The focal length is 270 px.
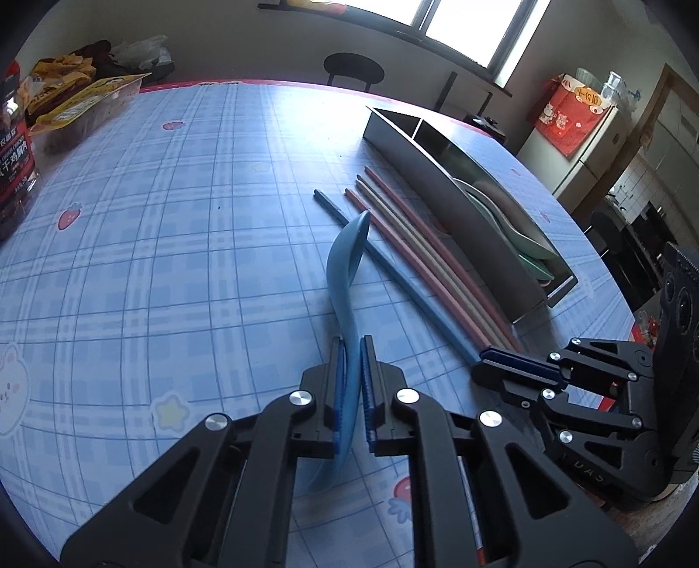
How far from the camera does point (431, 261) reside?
7.38 inches

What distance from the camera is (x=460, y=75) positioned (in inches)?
43.01

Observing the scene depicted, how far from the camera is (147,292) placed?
0.376ft

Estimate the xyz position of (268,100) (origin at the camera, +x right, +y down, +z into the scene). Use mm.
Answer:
(-115, -257, 309)

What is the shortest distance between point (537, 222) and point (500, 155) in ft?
0.880

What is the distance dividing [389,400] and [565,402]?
99 millimetres

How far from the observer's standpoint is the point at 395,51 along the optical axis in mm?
922

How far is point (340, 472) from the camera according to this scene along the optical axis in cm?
9.6

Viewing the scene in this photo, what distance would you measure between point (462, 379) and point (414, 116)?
32.1 cm

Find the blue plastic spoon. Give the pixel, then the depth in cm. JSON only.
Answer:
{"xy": [347, 262], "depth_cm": 12.8}

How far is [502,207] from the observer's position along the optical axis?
0.247m

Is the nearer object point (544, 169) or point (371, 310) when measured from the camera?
point (371, 310)

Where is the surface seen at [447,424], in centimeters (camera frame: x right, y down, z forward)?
(2.8, 4.1, 6.6)

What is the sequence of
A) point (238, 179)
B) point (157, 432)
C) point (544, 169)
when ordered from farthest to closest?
point (544, 169)
point (238, 179)
point (157, 432)

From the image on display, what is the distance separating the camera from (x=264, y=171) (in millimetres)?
201

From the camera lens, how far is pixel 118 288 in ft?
0.357

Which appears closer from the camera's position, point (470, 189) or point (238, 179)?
point (238, 179)

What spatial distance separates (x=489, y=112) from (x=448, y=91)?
0.394 meters
